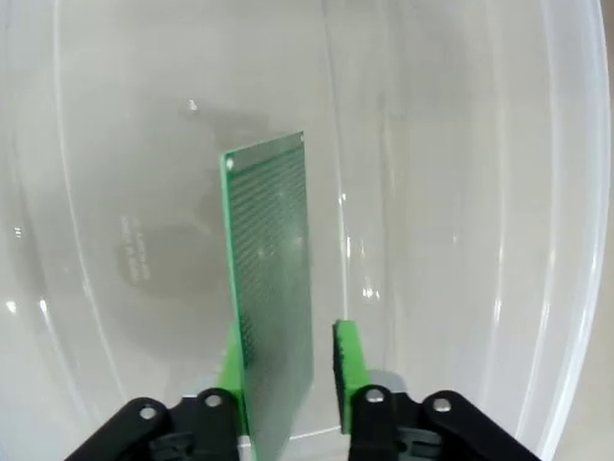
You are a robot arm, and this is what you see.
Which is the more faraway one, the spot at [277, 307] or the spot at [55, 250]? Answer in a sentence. My answer is the spot at [55, 250].
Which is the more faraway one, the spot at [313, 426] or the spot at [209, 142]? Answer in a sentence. My answer is the spot at [313, 426].
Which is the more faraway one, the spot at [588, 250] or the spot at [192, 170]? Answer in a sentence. My answer is the spot at [588, 250].
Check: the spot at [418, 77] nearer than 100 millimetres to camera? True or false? false
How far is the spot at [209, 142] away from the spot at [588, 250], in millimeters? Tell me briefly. ~226 millimetres
